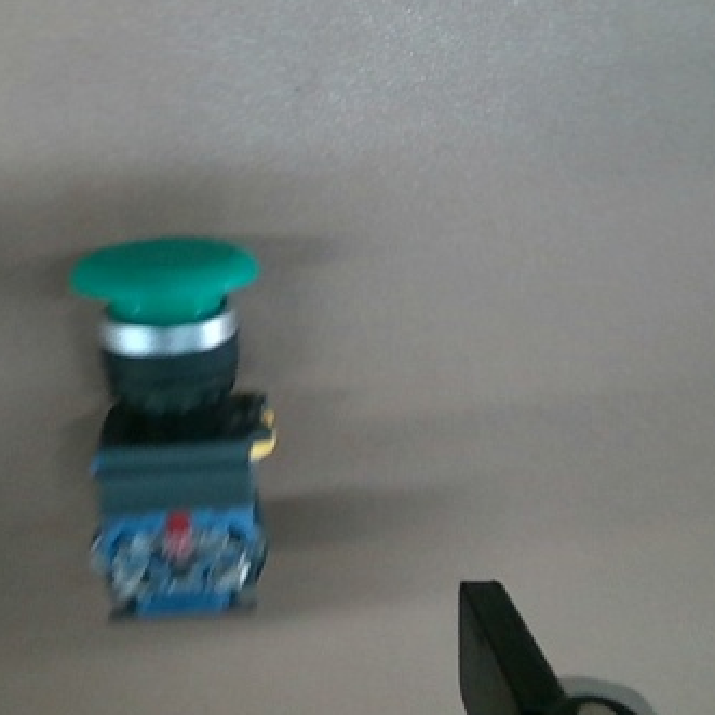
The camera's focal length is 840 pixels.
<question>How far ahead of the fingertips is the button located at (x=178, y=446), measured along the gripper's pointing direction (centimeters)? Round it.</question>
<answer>2 centimeters</answer>
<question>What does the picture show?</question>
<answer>A green mushroom-head push button with a blue and black base sits on a plain greyish surface, with a black gripper part at the bottom edge.</answer>
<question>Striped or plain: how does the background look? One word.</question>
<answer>Plain</answer>
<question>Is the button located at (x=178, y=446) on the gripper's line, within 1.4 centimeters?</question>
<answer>no</answer>
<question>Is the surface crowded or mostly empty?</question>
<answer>The surface is mostly empty.</answer>
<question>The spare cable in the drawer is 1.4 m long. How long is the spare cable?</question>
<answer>The spare cable is 1.4 m long.</answer>
